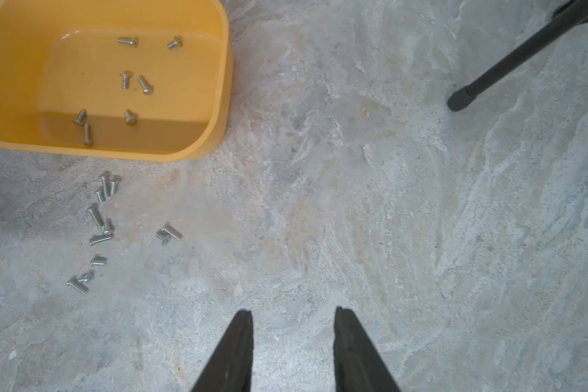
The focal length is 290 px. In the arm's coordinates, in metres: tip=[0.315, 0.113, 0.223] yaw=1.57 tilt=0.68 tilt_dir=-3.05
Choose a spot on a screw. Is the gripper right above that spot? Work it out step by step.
Screw: at (91, 210)
Going straight down, the gripper lands at: (309, 254)
Gap right in the image ≈ -0.238 m
Gap up in the image ≈ 0.041 m
Image right, in the arm's axes = (cos(yaw), sin(yaw)) = (cos(1.57), sin(1.57)) = (0.001, 1.000)
Image up, in the arm's axes = (-sin(yaw), cos(yaw)) = (-1.000, 0.001)
Move = gap right × image right + gap up × image up = -0.238 × (0.001, 1.000) + 0.041 × (-1.000, 0.001) = (-0.041, -0.238) m
Goal = tip + move = (0.315, 0.113) + (-0.041, -0.238) = (0.274, -0.125) m
Length of the move = √((-0.041)² + (-0.238)²) = 0.242 m
Lined up (within 0.02 m)? 0.242 ≥ 0.02, so no
